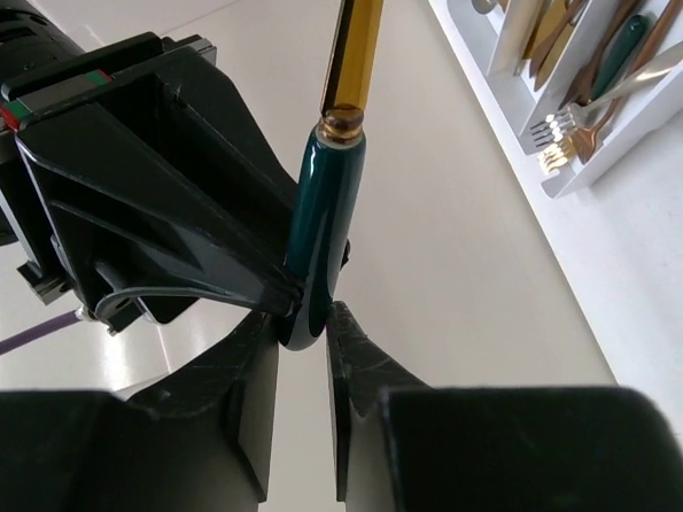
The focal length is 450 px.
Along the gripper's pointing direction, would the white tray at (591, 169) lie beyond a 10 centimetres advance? Yes
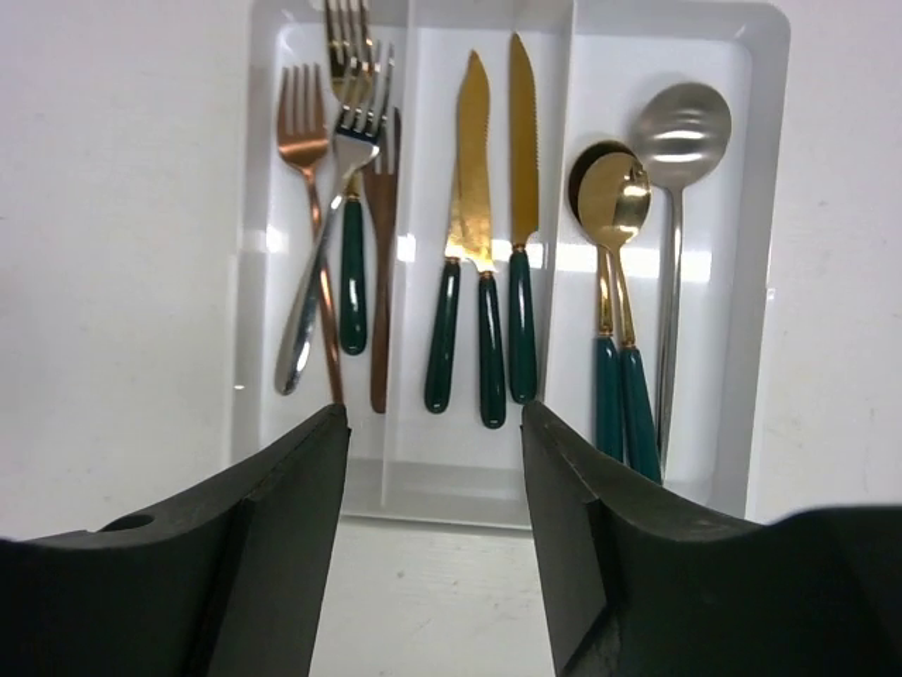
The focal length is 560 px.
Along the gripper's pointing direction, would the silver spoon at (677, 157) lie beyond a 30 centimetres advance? No
